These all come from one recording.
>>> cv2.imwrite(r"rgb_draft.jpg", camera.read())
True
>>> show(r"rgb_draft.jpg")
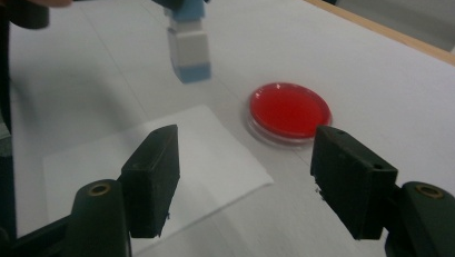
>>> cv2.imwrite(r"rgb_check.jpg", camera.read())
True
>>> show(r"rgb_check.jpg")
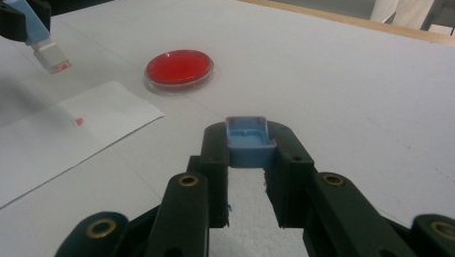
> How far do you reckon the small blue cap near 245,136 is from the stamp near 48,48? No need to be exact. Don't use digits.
Nineteen centimetres
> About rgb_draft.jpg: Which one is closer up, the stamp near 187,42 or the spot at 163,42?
The stamp near 187,42
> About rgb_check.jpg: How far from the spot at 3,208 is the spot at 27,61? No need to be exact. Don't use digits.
Twenty-six centimetres
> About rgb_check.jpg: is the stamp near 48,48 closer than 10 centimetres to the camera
No
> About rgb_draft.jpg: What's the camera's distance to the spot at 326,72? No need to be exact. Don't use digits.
Thirty centimetres
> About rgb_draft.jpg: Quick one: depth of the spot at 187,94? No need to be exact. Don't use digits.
Twenty-six centimetres
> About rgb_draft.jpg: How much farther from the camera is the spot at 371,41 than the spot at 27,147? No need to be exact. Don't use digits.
Seventeen centimetres
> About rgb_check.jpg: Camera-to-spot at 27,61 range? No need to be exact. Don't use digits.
Thirty-four centimetres
